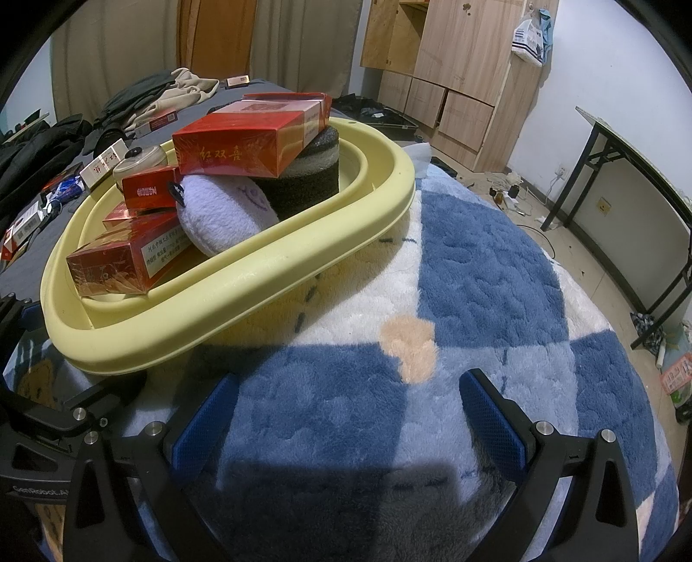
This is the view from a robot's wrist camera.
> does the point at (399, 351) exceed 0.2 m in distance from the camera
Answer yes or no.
No.
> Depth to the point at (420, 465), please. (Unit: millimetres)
90 mm.
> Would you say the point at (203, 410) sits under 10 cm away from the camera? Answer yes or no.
Yes.
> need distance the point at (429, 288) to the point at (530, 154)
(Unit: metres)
1.792 m.
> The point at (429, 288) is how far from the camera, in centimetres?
14.5 cm.
